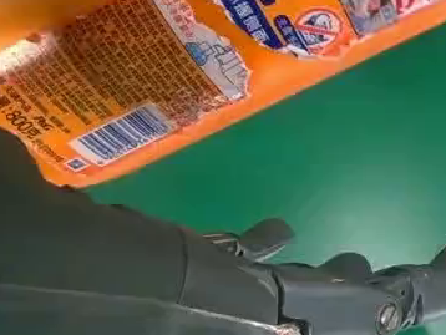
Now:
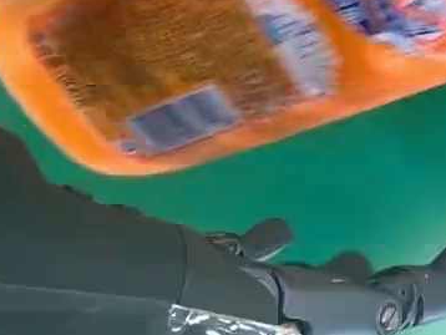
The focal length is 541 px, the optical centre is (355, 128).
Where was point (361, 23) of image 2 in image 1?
[268, 40]
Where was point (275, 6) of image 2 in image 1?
[197, 35]
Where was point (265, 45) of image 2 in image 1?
[192, 66]
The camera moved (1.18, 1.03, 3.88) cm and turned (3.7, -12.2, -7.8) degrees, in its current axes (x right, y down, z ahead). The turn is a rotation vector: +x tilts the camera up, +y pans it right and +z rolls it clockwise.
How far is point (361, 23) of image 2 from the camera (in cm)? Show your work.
Match in image 1: (268, 40)
Lens distortion: small
Without the rotation = (268, 40) rotated by (-3.7, 12.2, 7.8) degrees = (394, 73)
Parallax in y = 73 - 23 = 50 px
Pixels from centre = 73 - 128 = -55 px
Depth = (focal length * move down - pixels from centre * move ahead) / parallax = (541 * 1.03 - (-55) * 3.88) / 50 = (557.23 - (-213.4)) / 50 = 770.63 / 50 = 15.4 cm
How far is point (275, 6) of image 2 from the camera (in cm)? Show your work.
Match in image 1: (197, 35)
Lens distortion: small
Without the rotation = (197, 35) rotated by (-3.7, 12.2, 7.8) degrees = (328, 61)
Parallax in y = 61 - 6 = 55 px
Pixels from centre = 61 - 128 = -67 px
Depth = (focal length * move down - pixels from centre * move ahead) / parallax = (541 * 1.03 - (-67) * 3.88) / 55 = (557.23 - (-259.96)) / 55 = 817.19 / 55 = 14.9 cm
